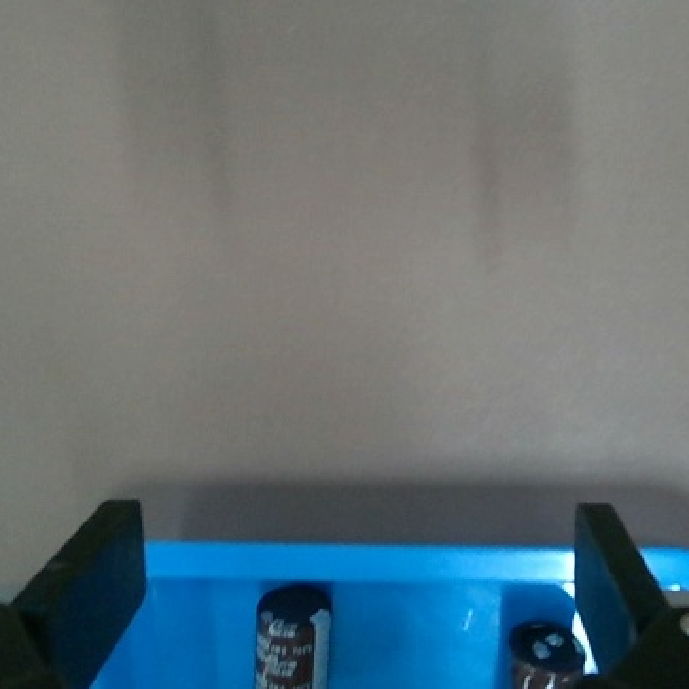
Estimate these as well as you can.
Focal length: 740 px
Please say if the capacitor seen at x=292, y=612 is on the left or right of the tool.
Left
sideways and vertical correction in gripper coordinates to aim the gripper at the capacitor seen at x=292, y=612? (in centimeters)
Left 3.3 centimeters, down 7.9 centimeters
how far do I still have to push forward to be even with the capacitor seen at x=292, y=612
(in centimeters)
10.6 centimeters
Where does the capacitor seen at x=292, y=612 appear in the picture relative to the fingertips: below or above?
Below
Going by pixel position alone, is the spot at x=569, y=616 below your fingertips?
Yes
